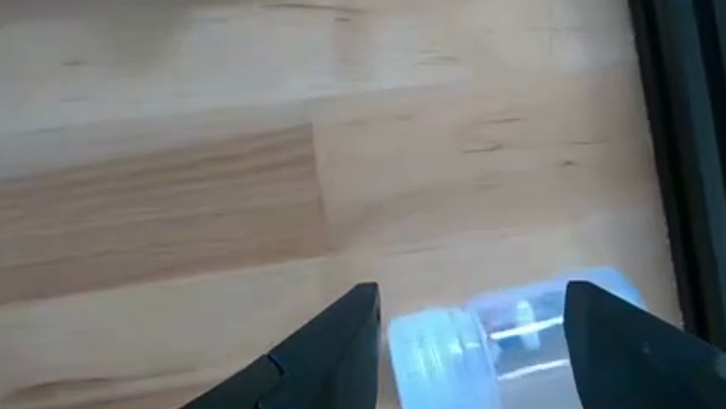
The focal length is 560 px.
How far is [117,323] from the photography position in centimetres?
15.8

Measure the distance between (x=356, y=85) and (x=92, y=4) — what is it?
0.07 m

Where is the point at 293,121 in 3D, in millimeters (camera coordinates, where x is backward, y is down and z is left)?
(-163, -24, 19)

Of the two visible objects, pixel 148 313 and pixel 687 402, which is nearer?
pixel 687 402

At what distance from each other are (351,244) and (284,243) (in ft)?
0.06

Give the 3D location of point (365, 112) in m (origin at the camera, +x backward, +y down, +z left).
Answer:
(-0.163, -0.027, -0.001)

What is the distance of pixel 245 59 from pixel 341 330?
0.340ft

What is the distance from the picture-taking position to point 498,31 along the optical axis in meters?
0.16

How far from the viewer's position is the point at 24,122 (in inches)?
6.33

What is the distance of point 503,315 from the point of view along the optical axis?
0.512 feet

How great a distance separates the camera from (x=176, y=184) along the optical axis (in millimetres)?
161

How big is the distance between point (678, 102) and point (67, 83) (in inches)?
6.68

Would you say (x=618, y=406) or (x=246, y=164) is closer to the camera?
(x=618, y=406)

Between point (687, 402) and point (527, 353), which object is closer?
point (687, 402)

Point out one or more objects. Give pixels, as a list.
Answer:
- clear bottle (513, 360)

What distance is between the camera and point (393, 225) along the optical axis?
162mm

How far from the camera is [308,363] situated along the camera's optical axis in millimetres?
72

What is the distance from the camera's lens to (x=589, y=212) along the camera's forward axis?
0.16 meters
